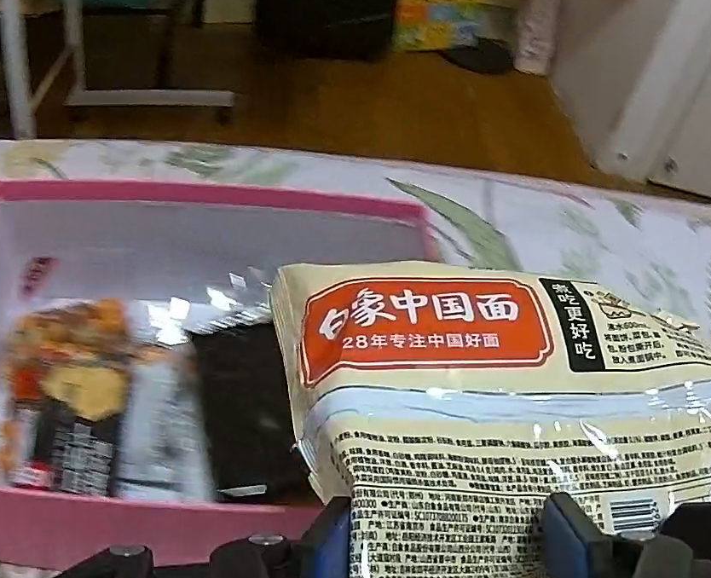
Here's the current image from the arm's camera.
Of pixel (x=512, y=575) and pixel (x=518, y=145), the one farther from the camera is pixel (x=518, y=145).
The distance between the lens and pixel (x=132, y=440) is 343 mm.
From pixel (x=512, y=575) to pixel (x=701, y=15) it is 1372 mm.
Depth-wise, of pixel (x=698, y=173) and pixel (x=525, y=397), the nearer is pixel (x=525, y=397).
